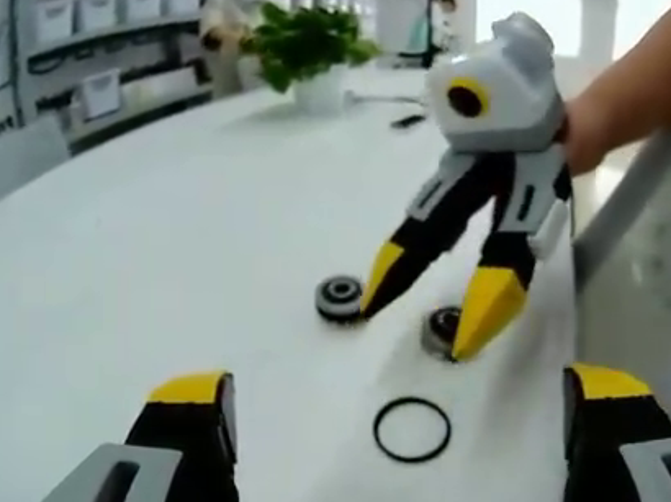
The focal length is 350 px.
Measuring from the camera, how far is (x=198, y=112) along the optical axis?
1.061 meters

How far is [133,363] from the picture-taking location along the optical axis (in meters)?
0.232

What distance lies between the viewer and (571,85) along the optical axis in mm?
3684

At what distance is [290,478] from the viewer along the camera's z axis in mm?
163

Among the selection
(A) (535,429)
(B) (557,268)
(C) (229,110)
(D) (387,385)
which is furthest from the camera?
(C) (229,110)

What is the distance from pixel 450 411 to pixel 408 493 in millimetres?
60

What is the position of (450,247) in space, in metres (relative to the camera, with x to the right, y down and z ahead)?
(0.078, -0.002, 0.227)

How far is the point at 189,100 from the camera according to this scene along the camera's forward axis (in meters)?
2.438

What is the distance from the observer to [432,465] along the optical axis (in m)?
0.161

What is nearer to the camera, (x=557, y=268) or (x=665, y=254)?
(x=665, y=254)

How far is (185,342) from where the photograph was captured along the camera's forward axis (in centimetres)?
25.2

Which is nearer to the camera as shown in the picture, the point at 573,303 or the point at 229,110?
the point at 573,303

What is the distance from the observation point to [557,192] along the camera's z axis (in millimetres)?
158

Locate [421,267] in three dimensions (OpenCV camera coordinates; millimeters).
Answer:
(54, 11, 214)

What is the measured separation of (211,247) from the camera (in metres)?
0.360

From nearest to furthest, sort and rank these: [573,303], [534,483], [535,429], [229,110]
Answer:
[534,483] < [535,429] < [573,303] < [229,110]

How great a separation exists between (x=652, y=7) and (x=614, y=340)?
5.732 metres

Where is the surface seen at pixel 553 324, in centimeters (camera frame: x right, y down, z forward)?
(16.6, 6.2, 22.7)

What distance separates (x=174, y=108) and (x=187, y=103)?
123 millimetres

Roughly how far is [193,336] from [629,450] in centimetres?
27.5

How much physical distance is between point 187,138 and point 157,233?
46.9 cm

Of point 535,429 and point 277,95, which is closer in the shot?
point 535,429

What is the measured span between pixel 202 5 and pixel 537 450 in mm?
2750
